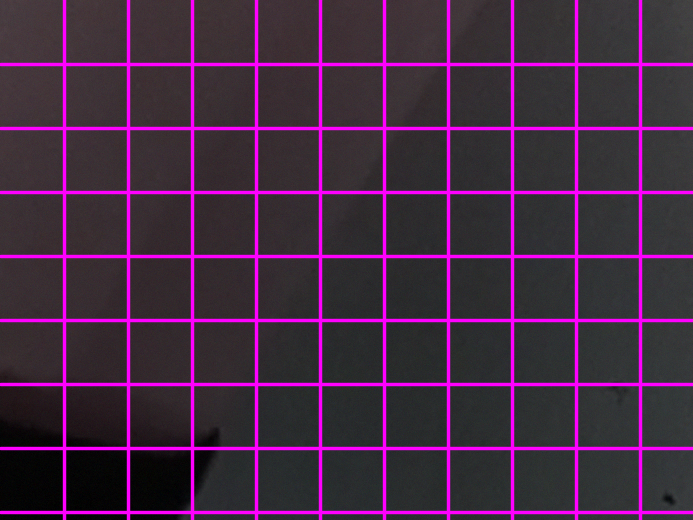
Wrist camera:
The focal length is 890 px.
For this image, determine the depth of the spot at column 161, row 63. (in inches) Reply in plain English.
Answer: In camera coordinates, the spot at column 161, row 63 has a depth of 3.7 in.
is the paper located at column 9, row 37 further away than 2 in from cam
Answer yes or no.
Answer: Yes.
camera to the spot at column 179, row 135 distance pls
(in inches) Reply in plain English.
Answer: Relative to the camera, the spot at column 179, row 135 sits at a depth of 3.7 in.
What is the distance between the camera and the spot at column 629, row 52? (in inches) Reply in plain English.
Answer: The spot at column 629, row 52 lies at roughly 3.6 in from the camera.
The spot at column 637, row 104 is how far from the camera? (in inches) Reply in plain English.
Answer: Relative to the camera, the spot at column 637, row 104 sits at a depth of 3.6 in.
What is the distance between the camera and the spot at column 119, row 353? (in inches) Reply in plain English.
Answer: Along the camera's viewing axis, the spot at column 119, row 353 is 3.7 in out.
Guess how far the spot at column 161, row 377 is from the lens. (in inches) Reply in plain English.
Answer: The estimated depth of the spot at column 161, row 377 from the camera is 3.6 in.
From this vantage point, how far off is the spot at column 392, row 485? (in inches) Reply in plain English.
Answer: From the viewpoint of this photo, the spot at column 392, row 485 is 3.5 in away.
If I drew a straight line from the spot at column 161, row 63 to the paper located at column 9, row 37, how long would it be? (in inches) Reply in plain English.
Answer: The distance separating the spot at column 161, row 63 and the paper located at column 9, row 37 is roughly 0.8 in.
